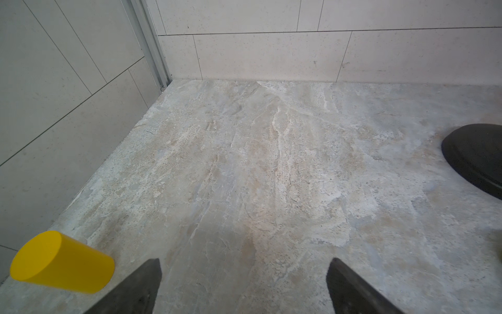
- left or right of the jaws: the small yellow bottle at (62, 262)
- Left
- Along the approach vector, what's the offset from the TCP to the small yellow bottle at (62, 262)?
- 1.5 centimetres
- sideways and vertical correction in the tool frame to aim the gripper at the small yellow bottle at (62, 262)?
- Left by 12.3 centimetres and down by 2.0 centimetres
